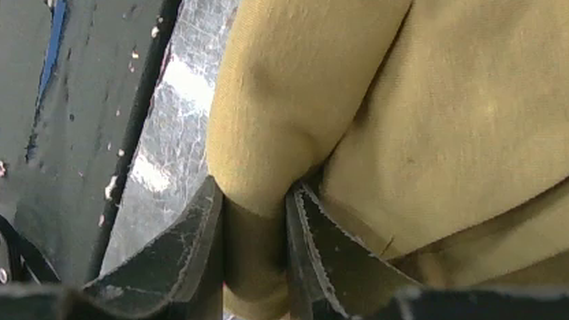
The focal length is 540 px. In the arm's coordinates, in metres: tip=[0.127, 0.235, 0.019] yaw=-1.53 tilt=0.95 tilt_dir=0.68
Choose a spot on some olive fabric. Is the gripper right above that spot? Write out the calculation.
Olive fabric: at (495, 108)
Going straight down, the gripper lands at: (289, 181)
Offset right in the picture ≈ 0.060 m
Offset up in the picture ≈ 0.029 m
Picture right, in the arm's axes = (cos(yaw), sin(yaw)) = (cos(-1.53), sin(-1.53)) = (0.041, -0.999)
Picture up, in the arm's axes = (-sin(yaw), cos(yaw)) = (0.999, 0.041)
Move = offset right * picture right + offset up * picture up = 0.060 * (0.041, -0.999) + 0.029 * (0.999, 0.041) = (0.031, -0.059) m
Goal = tip + move = (0.127, 0.235) + (0.031, -0.059) = (0.158, 0.176) m
Length of the move = sqrt(0.031^2 + (-0.059)^2) = 0.067 m
Lined up (within 0.02 m)? 0.067 >= 0.02, so no
